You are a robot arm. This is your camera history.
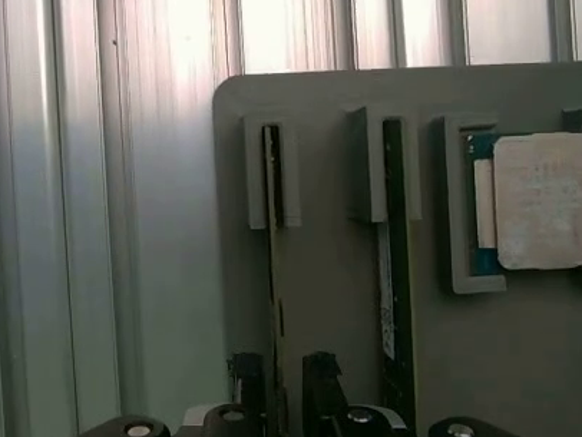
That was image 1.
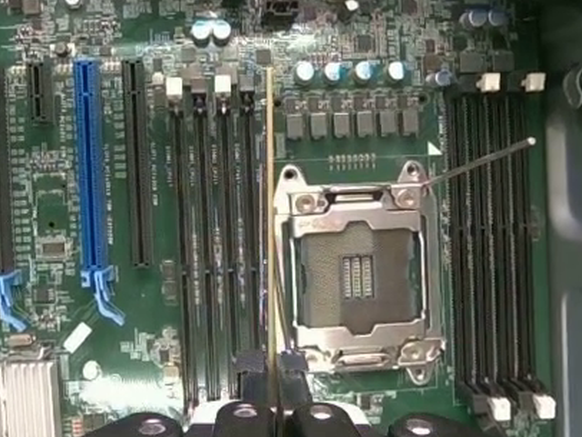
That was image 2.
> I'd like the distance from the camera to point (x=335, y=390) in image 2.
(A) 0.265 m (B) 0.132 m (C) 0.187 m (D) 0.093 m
A
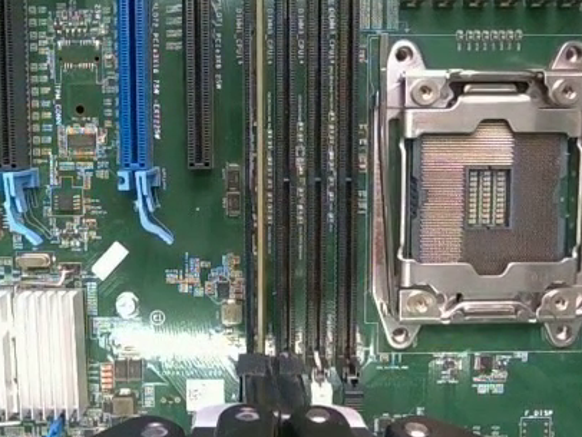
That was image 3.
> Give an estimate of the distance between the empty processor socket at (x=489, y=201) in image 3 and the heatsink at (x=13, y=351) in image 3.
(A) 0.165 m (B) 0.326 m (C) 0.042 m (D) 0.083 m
A
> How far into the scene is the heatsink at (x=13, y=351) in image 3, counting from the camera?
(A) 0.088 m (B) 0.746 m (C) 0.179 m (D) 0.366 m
C
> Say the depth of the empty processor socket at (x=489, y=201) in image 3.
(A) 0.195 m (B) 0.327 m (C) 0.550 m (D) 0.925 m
A
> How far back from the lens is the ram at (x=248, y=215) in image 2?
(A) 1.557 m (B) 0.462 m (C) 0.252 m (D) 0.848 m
C
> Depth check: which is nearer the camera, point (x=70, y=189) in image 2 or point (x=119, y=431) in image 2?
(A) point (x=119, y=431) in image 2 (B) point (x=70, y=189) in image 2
A
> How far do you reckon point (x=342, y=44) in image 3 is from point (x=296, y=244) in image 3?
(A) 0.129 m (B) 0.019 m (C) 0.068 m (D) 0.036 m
C
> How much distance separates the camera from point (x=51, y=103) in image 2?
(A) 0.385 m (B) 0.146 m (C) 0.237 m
C
